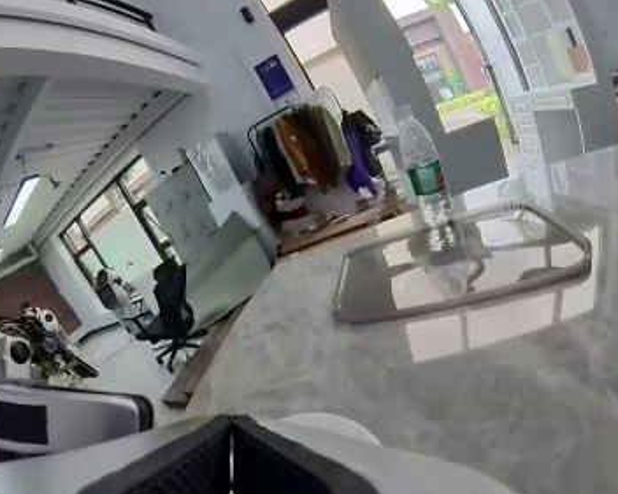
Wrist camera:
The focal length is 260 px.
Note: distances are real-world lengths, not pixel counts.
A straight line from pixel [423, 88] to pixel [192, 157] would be 2.43m long.
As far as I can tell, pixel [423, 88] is 1.58m from the camera.
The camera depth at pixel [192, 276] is 3.18m.
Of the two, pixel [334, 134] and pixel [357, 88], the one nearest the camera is pixel [334, 134].
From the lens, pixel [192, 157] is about 2.86m away.
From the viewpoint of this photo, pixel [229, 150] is 2.95m away.
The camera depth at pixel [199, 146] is 2.82m.
